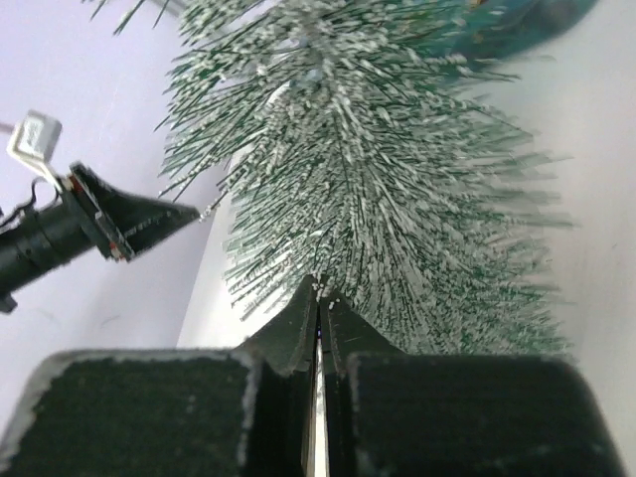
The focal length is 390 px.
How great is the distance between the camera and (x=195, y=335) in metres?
0.68

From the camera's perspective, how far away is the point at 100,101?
691 mm

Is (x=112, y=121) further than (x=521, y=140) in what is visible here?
Yes

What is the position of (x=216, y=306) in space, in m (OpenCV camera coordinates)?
(-0.180, 0.111, 0.658)

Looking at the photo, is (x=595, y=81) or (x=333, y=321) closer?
(x=333, y=321)

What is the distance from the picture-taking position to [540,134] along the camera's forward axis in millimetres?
322

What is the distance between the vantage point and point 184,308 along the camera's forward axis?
79.7 cm

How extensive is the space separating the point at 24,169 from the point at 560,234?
0.76m

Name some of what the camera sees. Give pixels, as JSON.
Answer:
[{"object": "bristles", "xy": [368, 170]}]

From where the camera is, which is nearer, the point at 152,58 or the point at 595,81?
the point at 595,81

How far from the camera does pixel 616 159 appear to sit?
0.27 m

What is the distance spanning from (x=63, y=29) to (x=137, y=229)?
0.51 metres

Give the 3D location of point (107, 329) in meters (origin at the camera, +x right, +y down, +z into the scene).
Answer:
(-0.397, 0.164, 0.712)

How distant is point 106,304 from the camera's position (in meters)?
0.71

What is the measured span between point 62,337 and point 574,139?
2.577 feet

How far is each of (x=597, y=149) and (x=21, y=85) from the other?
78.9 cm

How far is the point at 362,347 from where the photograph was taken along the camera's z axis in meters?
0.08

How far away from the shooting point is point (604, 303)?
9.92 inches
